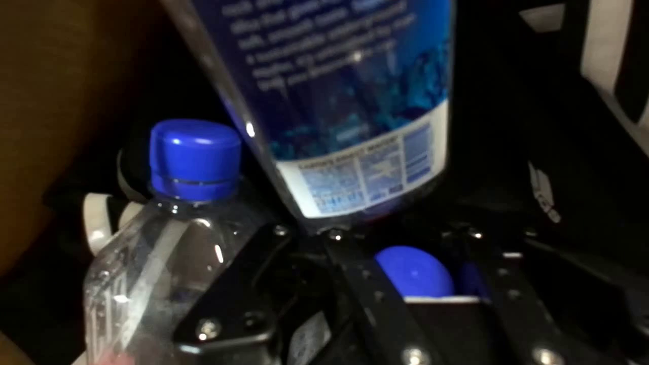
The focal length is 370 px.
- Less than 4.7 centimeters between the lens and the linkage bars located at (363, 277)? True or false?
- False
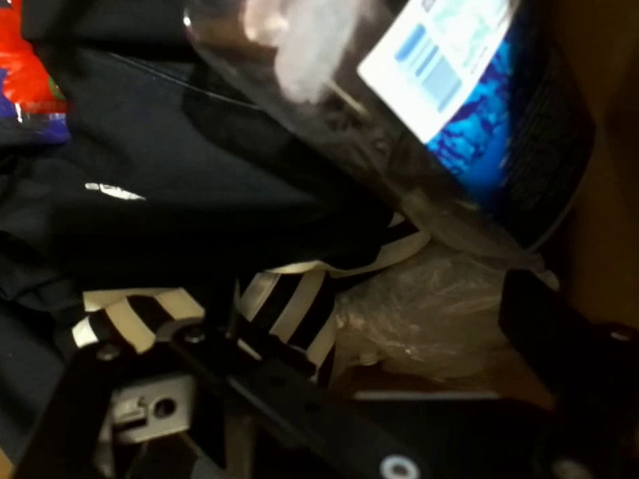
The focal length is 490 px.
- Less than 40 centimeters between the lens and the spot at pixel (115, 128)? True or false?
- True
